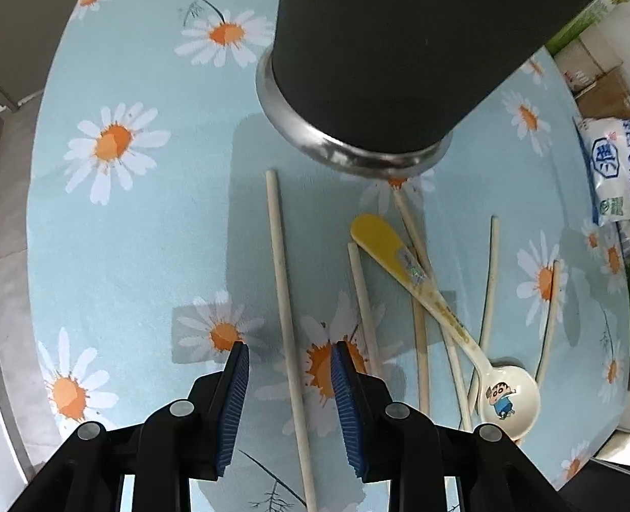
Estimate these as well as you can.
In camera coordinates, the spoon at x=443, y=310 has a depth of 139 millimeters.
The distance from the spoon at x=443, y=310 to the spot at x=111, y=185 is 173 millimeters.
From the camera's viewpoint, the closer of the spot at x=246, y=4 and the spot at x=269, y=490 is the spot at x=269, y=490.
